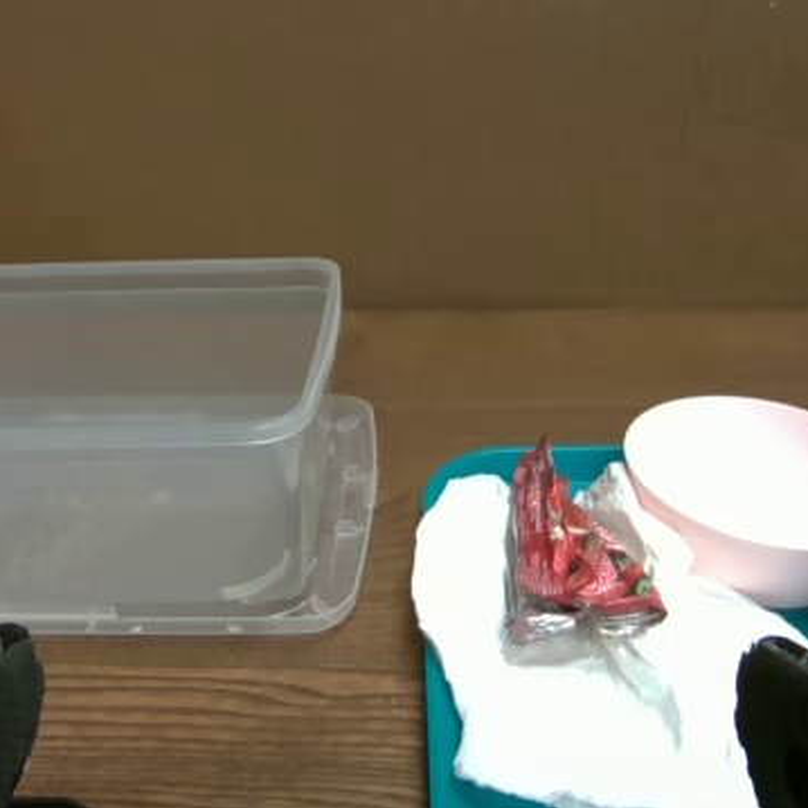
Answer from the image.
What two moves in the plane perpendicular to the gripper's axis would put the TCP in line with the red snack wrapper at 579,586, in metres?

right 0.076 metres and down 0.125 metres

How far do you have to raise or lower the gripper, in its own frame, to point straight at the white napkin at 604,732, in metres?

down 0.142 metres

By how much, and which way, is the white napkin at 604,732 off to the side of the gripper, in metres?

right 0.074 metres

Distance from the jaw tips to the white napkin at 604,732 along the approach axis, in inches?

4.3 inches

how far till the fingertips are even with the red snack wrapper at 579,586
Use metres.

0.166 metres

